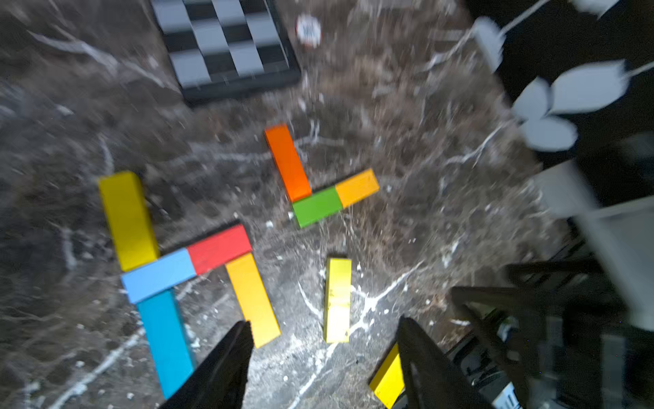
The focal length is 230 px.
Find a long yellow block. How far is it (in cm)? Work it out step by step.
Position in the image: (127, 222)
Endpoints: (116, 173), (141, 266)
Apparent size = sqrt((141 - 116)**2 + (266 - 173)**2) = 96 px
True size ~ 9.3 cm
Depth = focal length * true size / apparent size = 230 * 9.3 / 96 = 22.3 cm
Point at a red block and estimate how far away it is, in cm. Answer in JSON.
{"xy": [218, 249], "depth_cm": 24.9}
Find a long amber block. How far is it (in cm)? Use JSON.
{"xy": [252, 299], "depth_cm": 25.0}
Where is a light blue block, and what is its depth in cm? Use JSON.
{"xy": [158, 274], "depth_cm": 23.0}
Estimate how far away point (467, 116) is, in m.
0.403
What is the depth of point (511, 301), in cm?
14.5
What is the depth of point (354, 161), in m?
0.329
